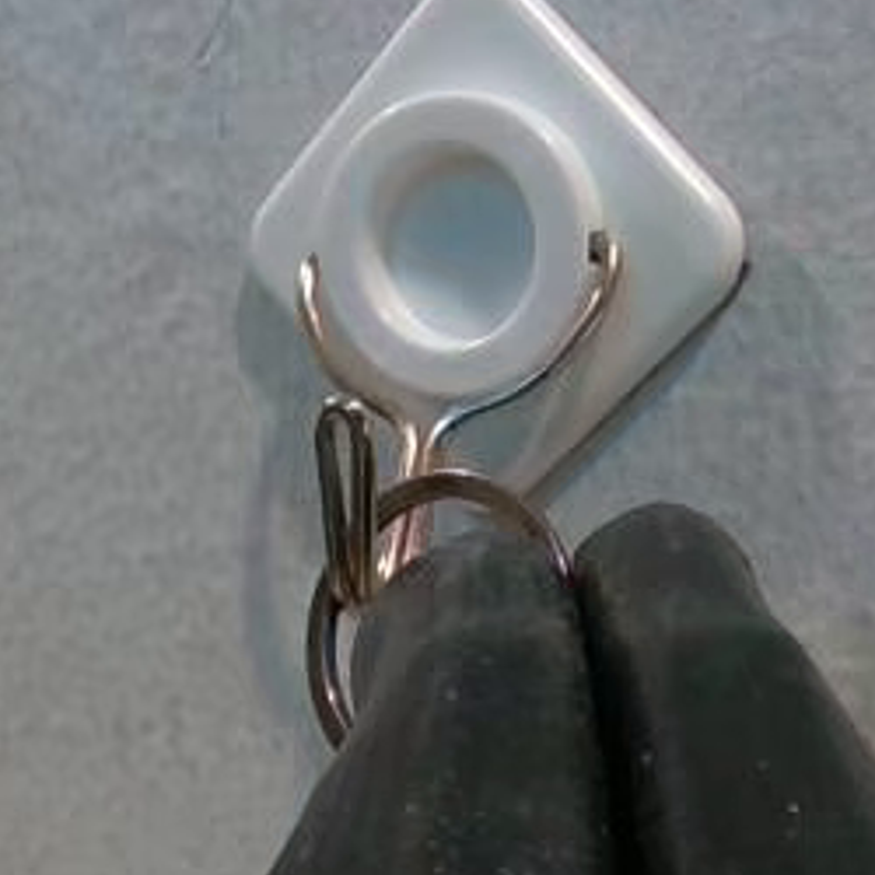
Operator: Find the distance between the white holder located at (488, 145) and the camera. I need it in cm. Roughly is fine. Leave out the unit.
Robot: 14
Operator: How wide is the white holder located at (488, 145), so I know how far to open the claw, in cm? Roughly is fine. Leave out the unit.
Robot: 4
